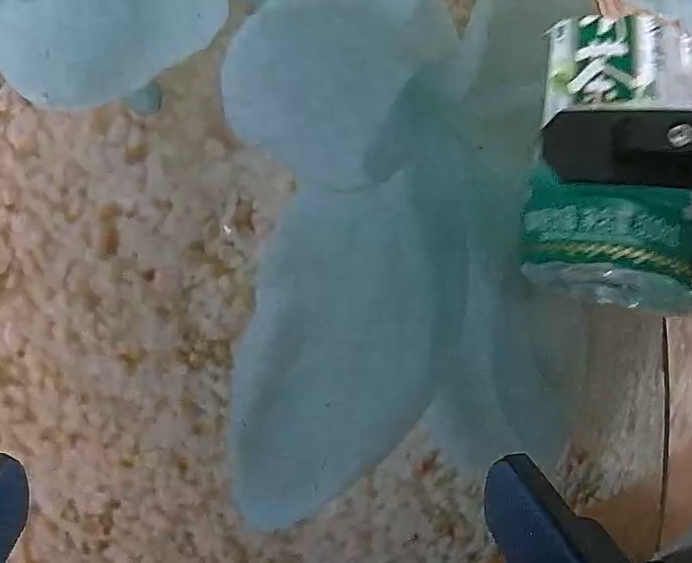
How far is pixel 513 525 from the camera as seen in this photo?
0.10m

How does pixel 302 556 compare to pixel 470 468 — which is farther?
pixel 470 468

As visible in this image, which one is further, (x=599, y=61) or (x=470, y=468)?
(x=470, y=468)

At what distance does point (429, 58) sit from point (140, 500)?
0.561ft

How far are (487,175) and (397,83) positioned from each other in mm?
44

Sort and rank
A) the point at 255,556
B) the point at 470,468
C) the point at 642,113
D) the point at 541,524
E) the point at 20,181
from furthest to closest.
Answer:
the point at 470,468 → the point at 255,556 → the point at 20,181 → the point at 642,113 → the point at 541,524

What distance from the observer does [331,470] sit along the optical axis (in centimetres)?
16.5

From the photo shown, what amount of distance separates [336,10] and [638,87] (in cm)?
9.8

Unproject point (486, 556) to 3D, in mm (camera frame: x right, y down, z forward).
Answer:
(57, 104, 188)

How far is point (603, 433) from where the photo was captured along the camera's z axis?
0.21 meters

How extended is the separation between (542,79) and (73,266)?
0.589 ft

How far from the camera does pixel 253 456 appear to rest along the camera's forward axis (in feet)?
0.51

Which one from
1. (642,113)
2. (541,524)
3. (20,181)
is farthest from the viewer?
(20,181)

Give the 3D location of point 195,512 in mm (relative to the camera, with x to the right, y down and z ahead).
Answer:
(-44, 70, 150)

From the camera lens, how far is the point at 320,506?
164 mm

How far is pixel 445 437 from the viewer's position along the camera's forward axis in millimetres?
179

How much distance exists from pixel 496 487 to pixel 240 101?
0.12 m

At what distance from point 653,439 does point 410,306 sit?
14.9 centimetres

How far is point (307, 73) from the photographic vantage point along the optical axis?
0.16m

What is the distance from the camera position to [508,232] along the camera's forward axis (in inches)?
7.39

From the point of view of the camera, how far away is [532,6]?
0.640 ft

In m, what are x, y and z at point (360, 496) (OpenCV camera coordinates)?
(0.006, 0.069, 0.169)

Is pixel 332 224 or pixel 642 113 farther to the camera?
pixel 332 224
